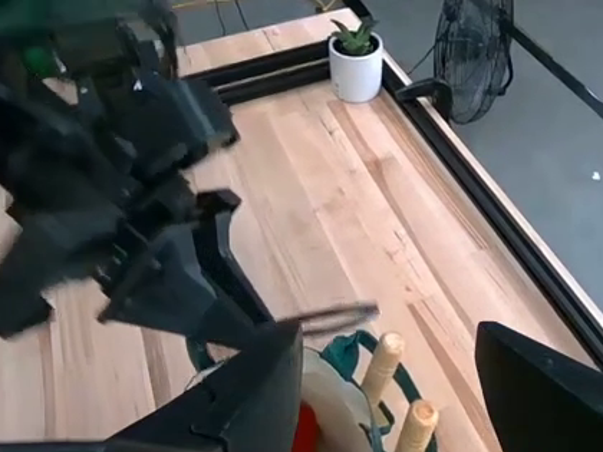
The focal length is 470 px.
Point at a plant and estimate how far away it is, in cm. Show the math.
Position in the image: (355, 40)
Edge pixels: (336, 38), (372, 38)
Apparent span = 372 - 336 = 36 px
Physical span ≈ 5.0 cm
Depth = focal length × physical span / apparent span = 470 × 5.0 / 36 = 65.3 cm
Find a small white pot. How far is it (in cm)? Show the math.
Position in the image: (355, 71)
Edge pixels: (330, 68), (382, 68)
Apparent span = 382 - 330 = 52 px
Physical span ≈ 7.3 cm
Depth = focal length × physical span / apparent span = 470 × 7.3 / 52 = 66.0 cm
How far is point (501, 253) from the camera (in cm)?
53.2
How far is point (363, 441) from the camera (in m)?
0.31
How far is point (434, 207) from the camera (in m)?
0.57
